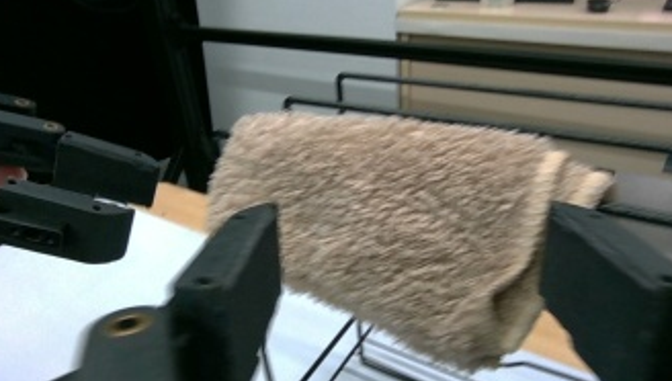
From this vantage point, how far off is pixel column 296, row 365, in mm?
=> 405 mm from the camera.
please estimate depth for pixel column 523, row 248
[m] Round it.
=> Pixel column 523, row 248 sits about 0.12 m away.
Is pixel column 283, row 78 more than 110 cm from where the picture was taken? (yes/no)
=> yes
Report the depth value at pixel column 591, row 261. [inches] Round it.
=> The depth is 3 in.
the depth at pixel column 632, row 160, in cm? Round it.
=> Depth: 122 cm.
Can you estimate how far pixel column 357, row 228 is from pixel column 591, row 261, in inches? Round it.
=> Around 3 in, point to point.
